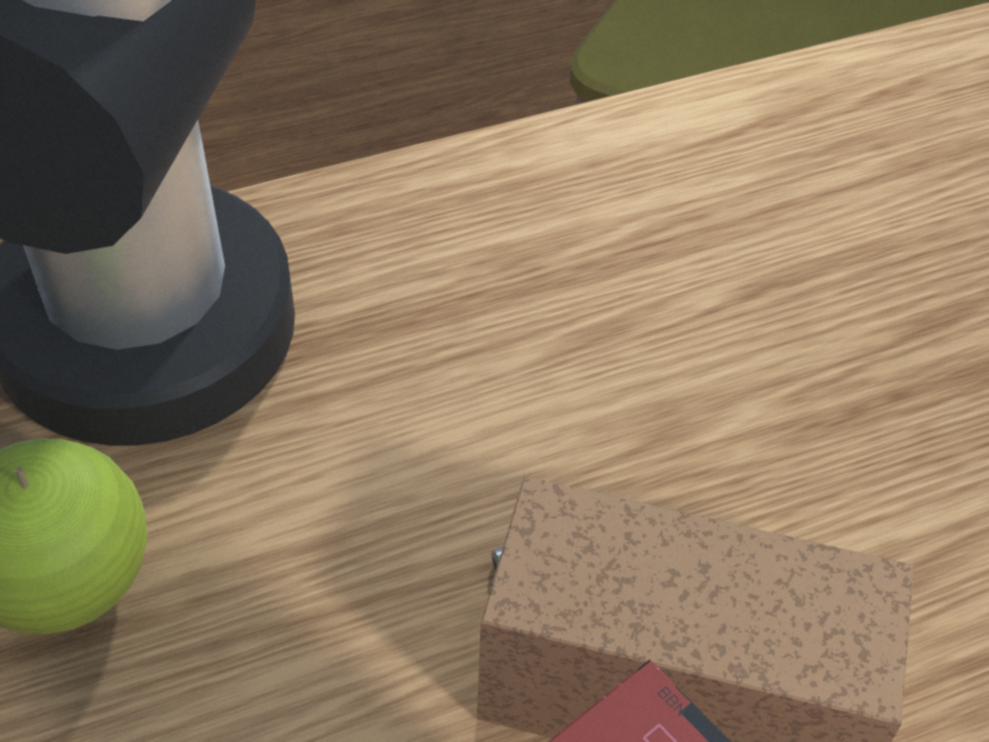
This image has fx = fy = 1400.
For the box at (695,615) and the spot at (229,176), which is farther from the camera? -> The farther one is the spot at (229,176).
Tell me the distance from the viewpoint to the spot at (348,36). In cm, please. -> Maybe 208.0 centimetres.
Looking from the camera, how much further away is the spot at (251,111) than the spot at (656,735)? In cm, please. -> 161.5 centimetres behind.
